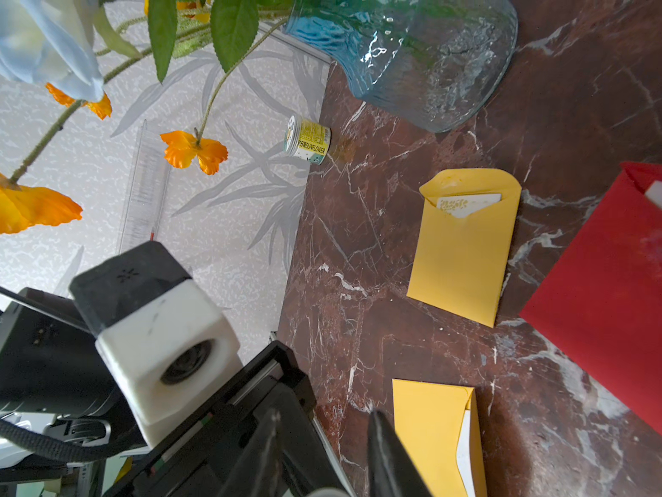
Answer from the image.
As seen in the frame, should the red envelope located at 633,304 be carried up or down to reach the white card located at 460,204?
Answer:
Up
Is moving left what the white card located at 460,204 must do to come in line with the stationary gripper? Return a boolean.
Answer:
True
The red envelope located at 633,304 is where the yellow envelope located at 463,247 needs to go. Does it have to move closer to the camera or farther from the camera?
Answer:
Closer
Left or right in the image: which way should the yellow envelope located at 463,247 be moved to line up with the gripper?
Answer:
Left
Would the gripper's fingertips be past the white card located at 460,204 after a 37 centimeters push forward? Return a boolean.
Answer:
True
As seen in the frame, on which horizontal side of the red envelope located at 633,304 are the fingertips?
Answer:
Left
